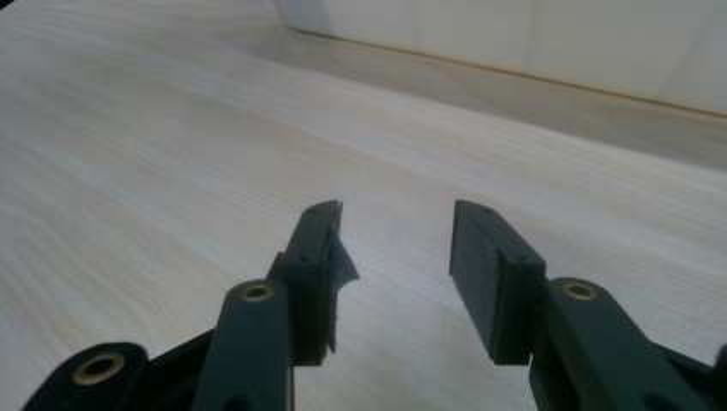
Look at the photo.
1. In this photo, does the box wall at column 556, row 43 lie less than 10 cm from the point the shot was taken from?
No.
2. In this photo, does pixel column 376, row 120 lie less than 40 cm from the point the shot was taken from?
Yes.
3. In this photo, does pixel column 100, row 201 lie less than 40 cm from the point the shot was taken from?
Yes.
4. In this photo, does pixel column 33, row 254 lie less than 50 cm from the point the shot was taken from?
Yes.
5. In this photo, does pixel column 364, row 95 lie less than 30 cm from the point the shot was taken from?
Yes.
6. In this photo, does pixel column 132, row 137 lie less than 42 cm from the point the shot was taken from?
Yes.
